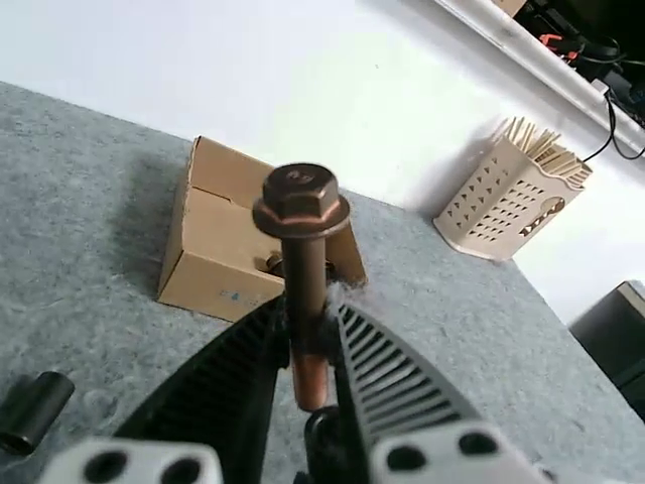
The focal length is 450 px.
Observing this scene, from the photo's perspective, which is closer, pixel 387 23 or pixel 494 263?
pixel 387 23

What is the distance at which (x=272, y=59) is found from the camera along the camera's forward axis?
0.446m

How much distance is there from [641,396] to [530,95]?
828mm

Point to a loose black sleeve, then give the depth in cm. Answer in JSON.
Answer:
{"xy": [30, 413], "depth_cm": 19.9}

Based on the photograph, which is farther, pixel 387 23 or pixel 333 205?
pixel 387 23

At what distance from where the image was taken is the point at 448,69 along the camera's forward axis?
51.7cm

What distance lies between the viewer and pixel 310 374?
122mm

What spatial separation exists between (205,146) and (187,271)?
143 mm

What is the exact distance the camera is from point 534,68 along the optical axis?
1.730ft

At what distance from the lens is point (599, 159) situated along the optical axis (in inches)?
26.83

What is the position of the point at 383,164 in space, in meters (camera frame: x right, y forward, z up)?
(0.079, 0.585, 0.098)

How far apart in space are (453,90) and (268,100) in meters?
0.222

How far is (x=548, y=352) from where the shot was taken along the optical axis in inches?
22.03

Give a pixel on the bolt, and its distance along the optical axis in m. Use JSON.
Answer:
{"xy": [303, 273], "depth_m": 0.103}

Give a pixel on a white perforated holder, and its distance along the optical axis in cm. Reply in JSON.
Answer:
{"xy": [509, 197], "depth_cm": 59.4}

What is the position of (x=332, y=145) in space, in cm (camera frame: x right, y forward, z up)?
(1.2, 53.9, 11.3)

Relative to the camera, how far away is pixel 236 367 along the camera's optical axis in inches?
4.03

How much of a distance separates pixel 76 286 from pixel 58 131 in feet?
0.550

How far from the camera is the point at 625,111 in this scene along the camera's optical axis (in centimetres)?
60.9

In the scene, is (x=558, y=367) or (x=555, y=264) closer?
(x=558, y=367)

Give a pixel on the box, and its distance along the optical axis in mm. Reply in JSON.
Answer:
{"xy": [203, 287], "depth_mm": 299}
